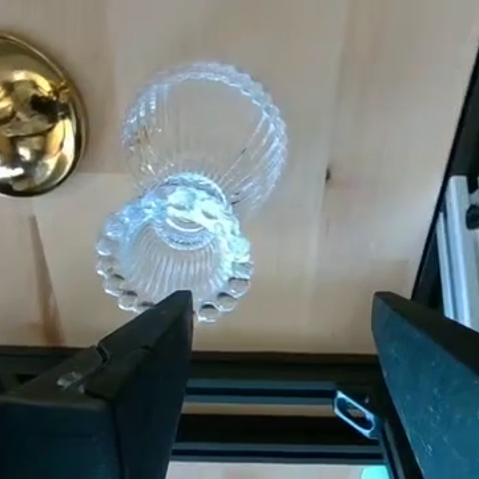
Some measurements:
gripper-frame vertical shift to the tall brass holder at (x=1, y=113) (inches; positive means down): -1.8
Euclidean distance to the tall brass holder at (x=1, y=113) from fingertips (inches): 5.3
